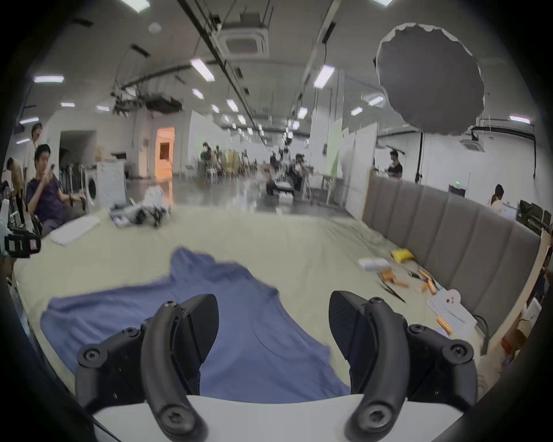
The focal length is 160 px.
Q: Which of pixel <257, 319> and pixel <217, 99> is the camera farther from?
A: Pixel <217, 99> is the farther one.
Q: How far off is pixel <179, 139> from pixel <217, 99>? No need to be exact.
A: I'd say 2.4 metres.
Q: What distance separates pixel <179, 139> from the camera? No need to be exact.
A: Close to 5.6 metres.
Q: Give the depth of pixel <282, 78> relative to the camera. No need to be exact.
A: It's roughly 4.9 metres from the lens.
Q: Depth of pixel <381, 123> from the viewer? No need to be exact.
A: It's about 5.9 metres away.
Q: From this vantage point, how far off is pixel <222, 110>? No need to be exact.
A: That's 5.9 metres.
